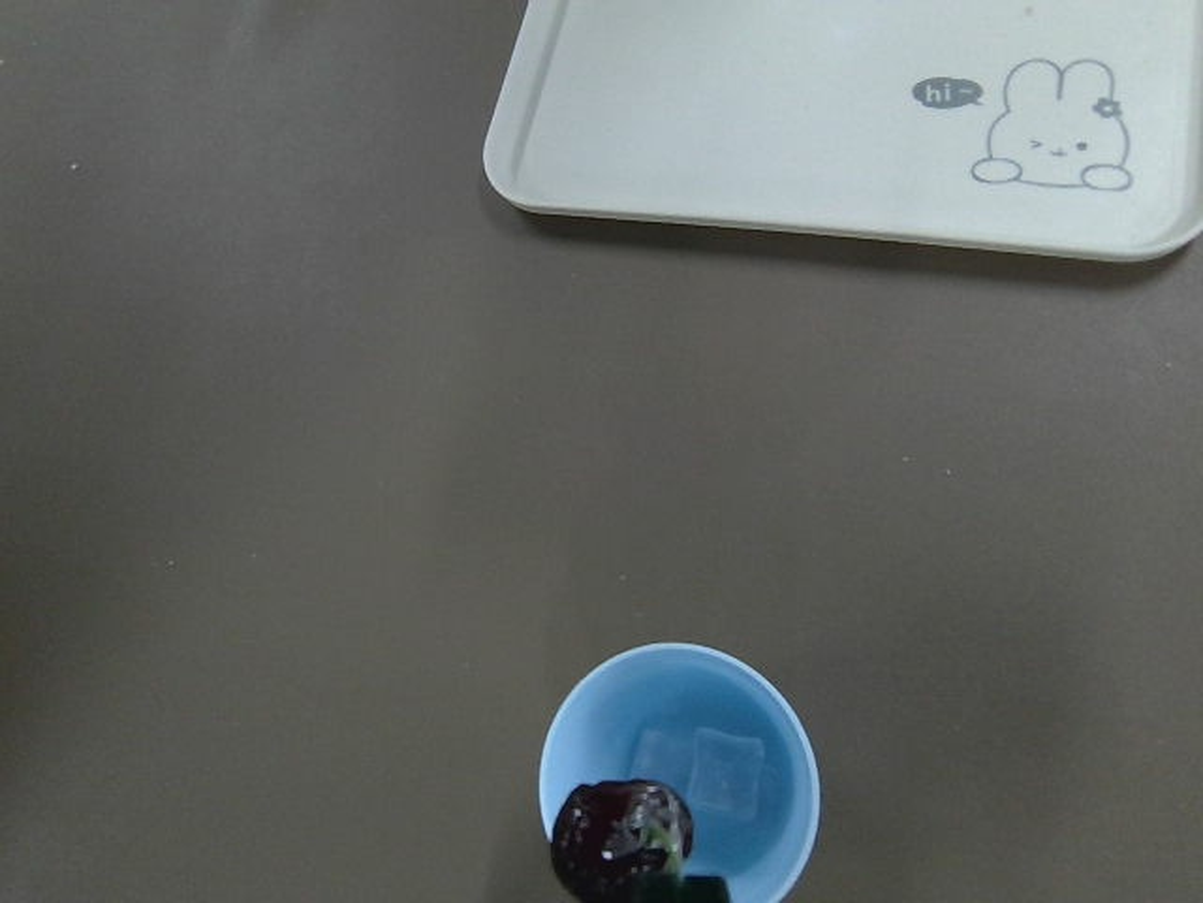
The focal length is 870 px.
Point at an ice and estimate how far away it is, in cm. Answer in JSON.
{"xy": [724, 779], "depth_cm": 28.6}
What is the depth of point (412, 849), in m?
0.328
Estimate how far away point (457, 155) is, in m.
0.427
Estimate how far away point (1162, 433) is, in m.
0.312
